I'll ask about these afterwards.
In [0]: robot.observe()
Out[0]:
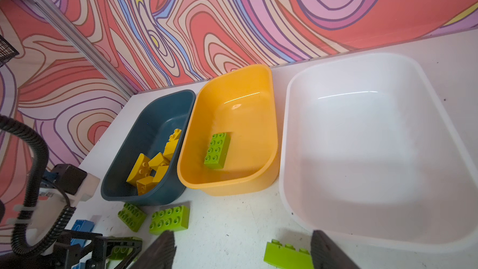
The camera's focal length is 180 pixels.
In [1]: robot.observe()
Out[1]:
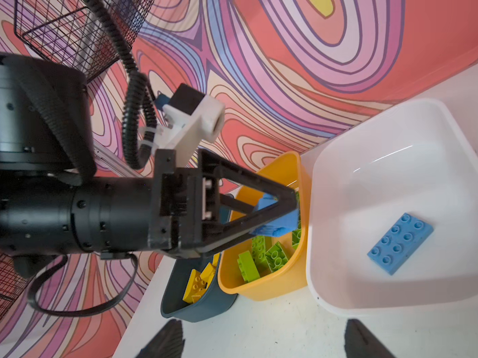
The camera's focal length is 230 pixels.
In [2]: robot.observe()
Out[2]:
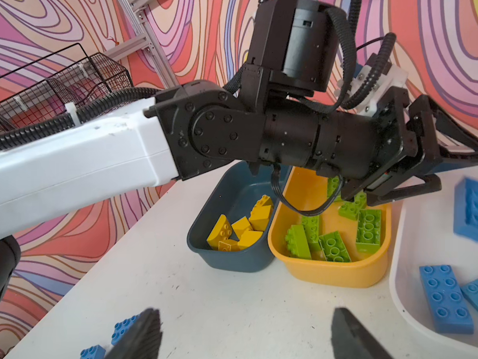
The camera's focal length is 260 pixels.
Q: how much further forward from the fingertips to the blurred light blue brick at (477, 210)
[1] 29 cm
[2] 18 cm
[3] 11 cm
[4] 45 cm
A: [2]
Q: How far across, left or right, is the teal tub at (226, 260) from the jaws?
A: 2 cm to the left
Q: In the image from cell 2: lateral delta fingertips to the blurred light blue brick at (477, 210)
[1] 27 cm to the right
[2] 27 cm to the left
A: [1]
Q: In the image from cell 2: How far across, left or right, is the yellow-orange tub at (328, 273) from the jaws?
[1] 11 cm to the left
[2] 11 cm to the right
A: [2]
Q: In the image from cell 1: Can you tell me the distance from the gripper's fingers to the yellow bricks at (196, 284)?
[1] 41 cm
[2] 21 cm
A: [1]
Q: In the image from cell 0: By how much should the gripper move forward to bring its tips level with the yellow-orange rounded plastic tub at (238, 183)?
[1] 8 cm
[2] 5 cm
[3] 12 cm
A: [3]
